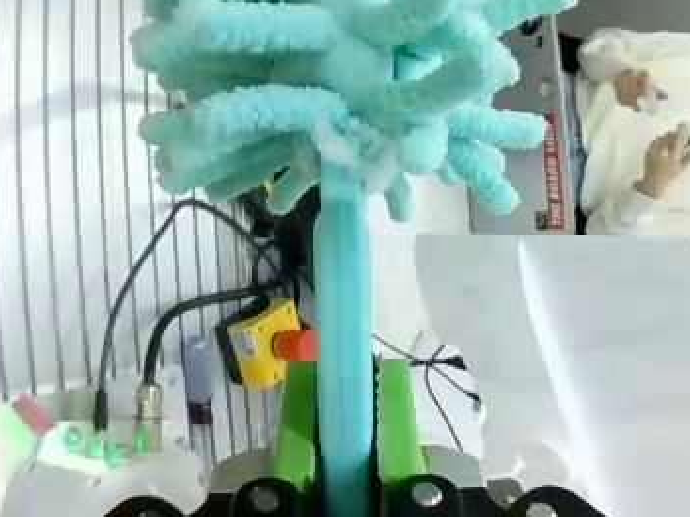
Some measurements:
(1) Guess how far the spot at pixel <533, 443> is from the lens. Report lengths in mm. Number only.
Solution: 676
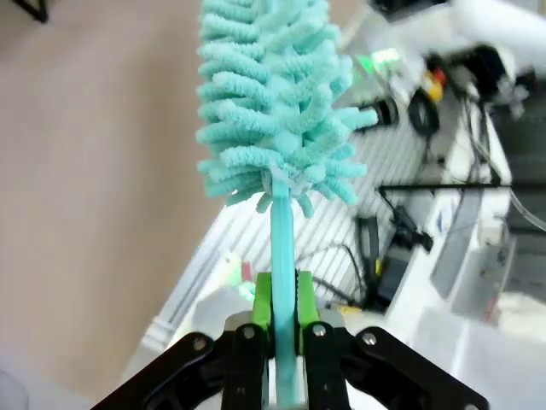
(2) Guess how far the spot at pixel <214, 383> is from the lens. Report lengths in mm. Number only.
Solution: 96
